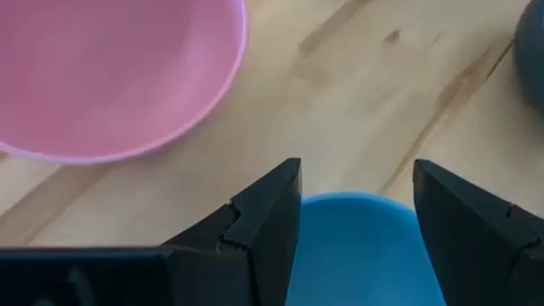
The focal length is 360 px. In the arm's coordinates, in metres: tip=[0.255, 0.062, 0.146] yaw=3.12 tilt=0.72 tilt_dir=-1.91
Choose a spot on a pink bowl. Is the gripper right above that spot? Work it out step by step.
Pink bowl: pixel (88, 29)
Going straight down, the gripper lands at: (284, 207)
Error right in the picture ~ -0.137 m
Error up in the picture ~ 0.111 m
Picture right, in the arm's axes = (cos(yaw), sin(yaw)) = (cos(3.12), sin(3.12)) = (-1.000, 0.022)
Picture up, in the arm's axes = (-sin(yaw), cos(yaw)) = (-0.022, -1.000)
Move = error right * picture right + error up * picture up = -0.137 * (-1.000, 0.022) + 0.111 * (-0.022, -1.000) = (0.135, -0.114) m
Goal = tip + move = (0.255, 0.062) + (0.135, -0.114) = (0.390, -0.052) m
Distance to move = sqrt(0.135**2 + (-0.114)**2) = 0.177 m
Lined up (within 0.02 m)? 0.177 >= 0.02, so no
